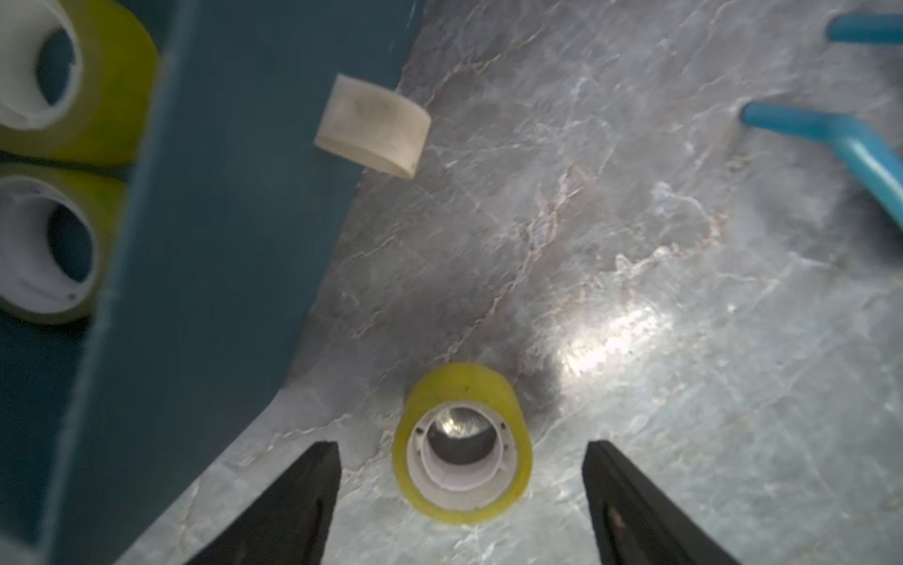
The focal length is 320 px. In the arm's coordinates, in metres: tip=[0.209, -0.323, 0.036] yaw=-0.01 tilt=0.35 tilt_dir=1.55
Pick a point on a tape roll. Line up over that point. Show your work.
Tape roll: pixel (86, 130)
Spot straight below the gripper: (455, 420)
Offset right in the picture ~ -0.105 m
Offset up in the picture ~ 0.090 m
Picture right, in the arm's axes = (cos(yaw), sin(yaw)) = (cos(-0.01), sin(-0.01)) = (1.000, -0.010)
Picture up, in the arm's axes = (-sin(yaw), cos(yaw)) = (0.010, 1.000)
Move = offset right * picture right + offset up * picture up = -0.105 * (1.000, -0.010) + 0.090 * (0.010, 1.000) = (-0.104, 0.091) m
Target = tip + move = (0.209, -0.323) + (-0.104, 0.091) = (0.105, -0.232) m
Length of the move = sqrt((-0.104)**2 + 0.091**2) = 0.138 m
Lined up already (within 0.02 m)? 0.138 >= 0.02, so no
